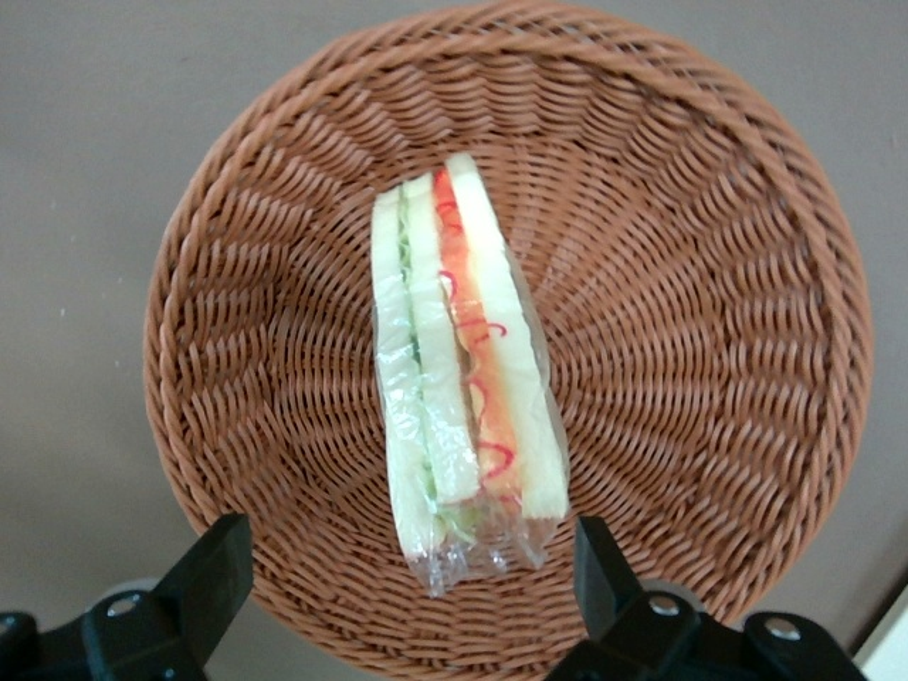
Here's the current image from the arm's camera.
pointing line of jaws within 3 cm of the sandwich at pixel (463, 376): No
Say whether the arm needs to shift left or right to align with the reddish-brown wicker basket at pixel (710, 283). Right
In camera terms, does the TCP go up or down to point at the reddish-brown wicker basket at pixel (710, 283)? Up
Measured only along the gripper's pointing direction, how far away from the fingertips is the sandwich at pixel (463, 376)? 1.4 cm
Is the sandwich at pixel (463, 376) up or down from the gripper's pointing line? Up
